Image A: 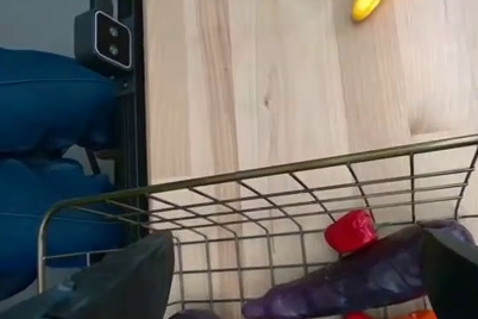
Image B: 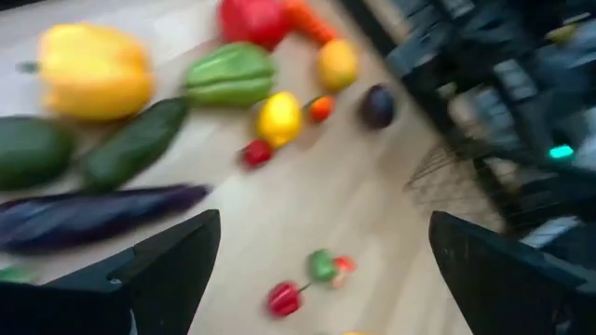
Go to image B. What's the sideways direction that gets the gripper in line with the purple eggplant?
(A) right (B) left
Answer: B
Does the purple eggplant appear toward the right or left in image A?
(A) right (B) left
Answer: A
